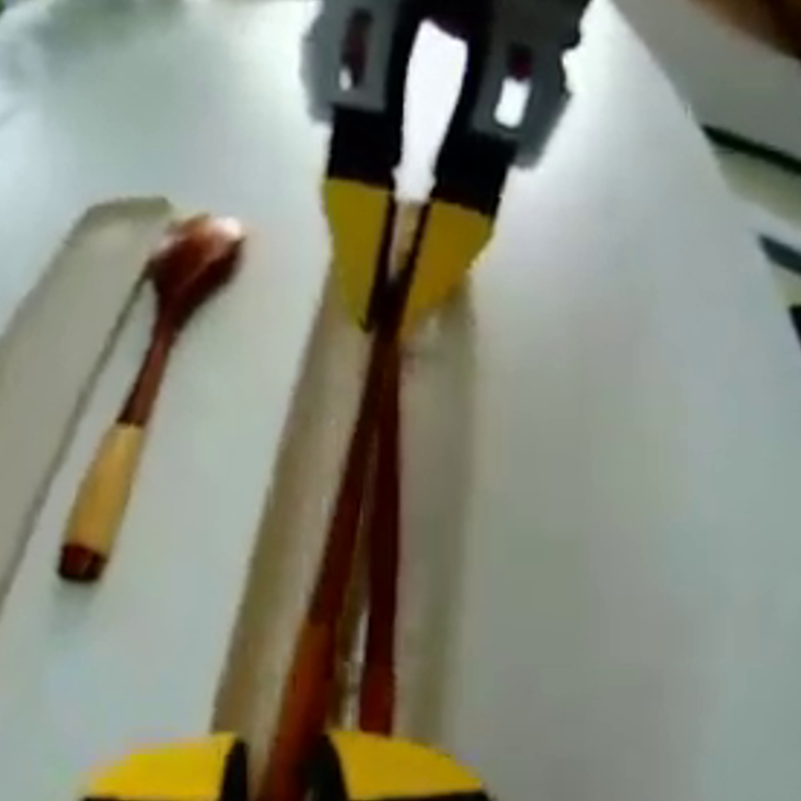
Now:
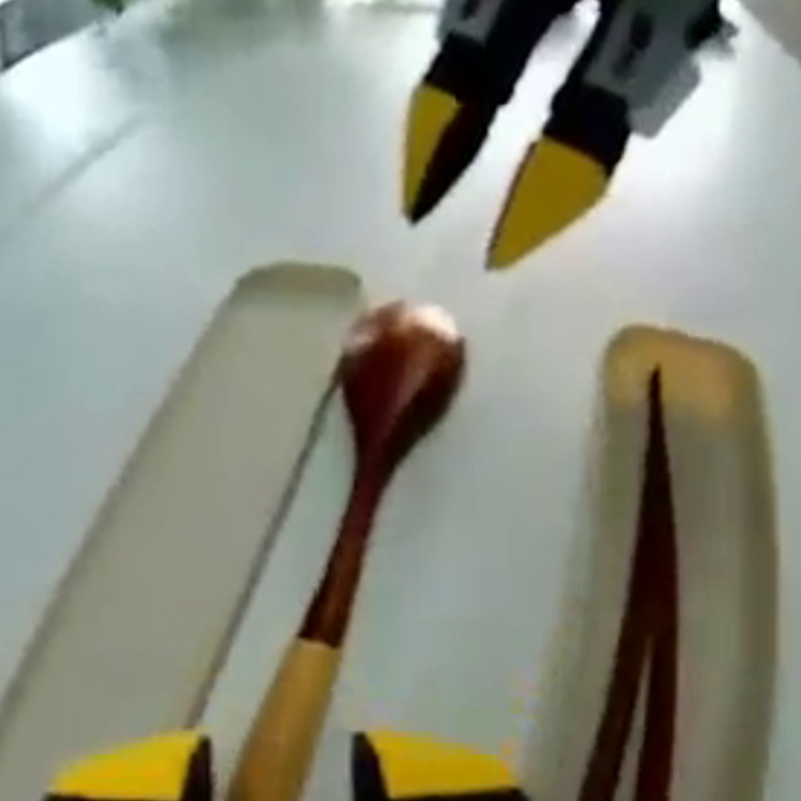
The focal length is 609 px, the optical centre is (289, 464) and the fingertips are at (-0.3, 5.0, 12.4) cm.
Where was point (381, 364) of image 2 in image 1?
[183, 259]
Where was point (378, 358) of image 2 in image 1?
[181, 255]
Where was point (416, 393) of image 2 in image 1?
[203, 271]
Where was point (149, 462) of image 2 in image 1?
[11, 347]
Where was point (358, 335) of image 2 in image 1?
[165, 240]
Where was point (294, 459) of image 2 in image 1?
[108, 334]
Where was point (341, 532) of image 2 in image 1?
[146, 359]
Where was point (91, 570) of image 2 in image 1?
out of view
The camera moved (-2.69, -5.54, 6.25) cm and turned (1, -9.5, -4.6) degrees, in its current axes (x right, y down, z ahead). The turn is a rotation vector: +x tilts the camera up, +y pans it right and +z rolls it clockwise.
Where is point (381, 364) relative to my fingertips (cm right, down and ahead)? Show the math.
Same point in image 1: (183, 259)
Lens distortion: too large to triangulate
Depth ~ 18.9 cm
Right of the camera = (x - centre x) * depth / focal length = (381 - 289) * 18.9 / 609 = 2.9 cm
Down from the camera = (y - centre y) * depth / focal length = (364 - 464) * 18.9 / 609 = -3.1 cm
Offset = (right, down, depth) - fingertips = (2.9, -3.1, 18.9) - (-0.3, 5.0, 12.4) = (3.2, -8.1, 6.5) cm
Would the fingertips close on that exact spot? no
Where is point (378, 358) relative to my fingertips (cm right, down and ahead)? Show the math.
Same point in image 1: (181, 255)
Lens distortion: too large to triangulate
Depth ~ 19.0 cm
Right of the camera = (x - centre x) * depth / focal length = (378 - 289) * 19.0 / 609 = 2.8 cm
Down from the camera = (y - centre y) * depth / focal length = (358 - 464) * 19.0 / 609 = -3.3 cm
Offset = (right, down, depth) - fingertips = (2.8, -3.3, 19.0) - (-0.3, 5.0, 12.4) = (3.1, -8.3, 6.6) cm
Would the fingertips close on that exact spot? no
